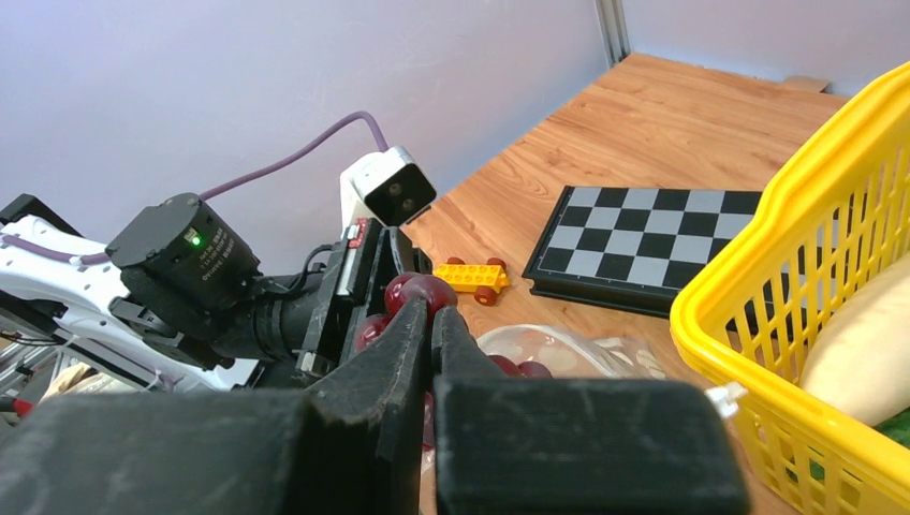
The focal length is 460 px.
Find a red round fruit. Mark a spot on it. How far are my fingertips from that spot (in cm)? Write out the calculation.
Where the fingertips would meet: pixel (431, 310), depth: about 14.9 cm
Red round fruit: pixel (393, 289), depth: about 15.4 cm
Ahead = object depth - fingertip depth = 15.4 - 14.9 = 0.5 cm
Right of the fingertips: about -1.3 cm
Down from the fingertips: about -0.7 cm
Straight-line distance = sqrt(ahead^2 + right^2 + down^2) = sqrt(0.5^2 + (-1.3)^2 + (-0.7)^2) = 1.6 cm
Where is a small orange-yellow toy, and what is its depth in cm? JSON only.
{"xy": [482, 279], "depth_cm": 59.7}
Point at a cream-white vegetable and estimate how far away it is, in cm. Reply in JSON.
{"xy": [857, 362], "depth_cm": 27.1}
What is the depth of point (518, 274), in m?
0.616
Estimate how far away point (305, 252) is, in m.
0.789
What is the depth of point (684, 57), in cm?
76.9
